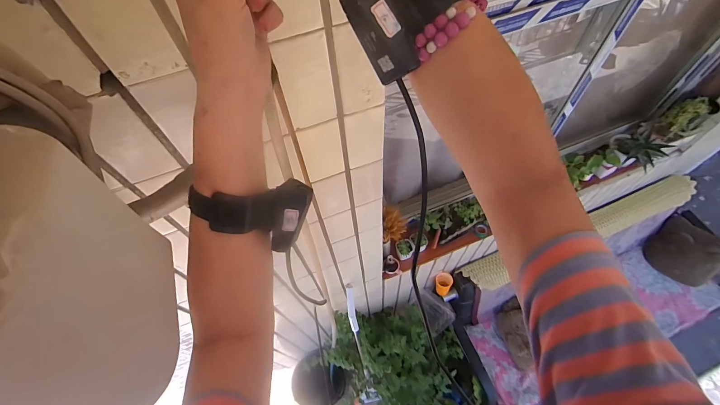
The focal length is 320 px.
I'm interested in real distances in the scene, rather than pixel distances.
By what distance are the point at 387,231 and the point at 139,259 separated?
2.907ft

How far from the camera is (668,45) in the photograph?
1110 mm

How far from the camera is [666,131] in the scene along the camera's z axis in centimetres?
136.0

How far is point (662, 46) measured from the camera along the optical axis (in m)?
1.146

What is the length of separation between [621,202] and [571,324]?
1852mm

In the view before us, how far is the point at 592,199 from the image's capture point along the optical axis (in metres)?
1.542

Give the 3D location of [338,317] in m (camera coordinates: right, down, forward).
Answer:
(-0.095, 0.500, 1.383)

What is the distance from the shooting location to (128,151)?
47.0 centimetres

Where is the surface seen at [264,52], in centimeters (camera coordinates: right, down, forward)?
(-8.3, -13.0, 27.5)

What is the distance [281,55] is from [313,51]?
0.144ft

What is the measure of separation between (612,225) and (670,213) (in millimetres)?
349

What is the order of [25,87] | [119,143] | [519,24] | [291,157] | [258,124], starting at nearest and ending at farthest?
[25,87]
[258,124]
[119,143]
[291,157]
[519,24]

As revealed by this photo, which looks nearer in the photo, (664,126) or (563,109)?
(563,109)

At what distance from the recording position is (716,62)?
49.98 inches

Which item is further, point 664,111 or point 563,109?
point 664,111

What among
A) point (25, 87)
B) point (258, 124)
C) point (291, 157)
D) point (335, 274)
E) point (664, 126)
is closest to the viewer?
point (25, 87)

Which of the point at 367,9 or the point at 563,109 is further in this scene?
the point at 563,109

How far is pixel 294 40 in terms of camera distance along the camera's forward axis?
40.8cm

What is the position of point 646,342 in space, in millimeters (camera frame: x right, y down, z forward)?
(180, 88, 200)

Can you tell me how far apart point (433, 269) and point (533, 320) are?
4.492ft

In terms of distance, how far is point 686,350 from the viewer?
181.9 cm

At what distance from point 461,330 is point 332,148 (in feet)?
4.409

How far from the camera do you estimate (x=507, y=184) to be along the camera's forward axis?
0.844 feet
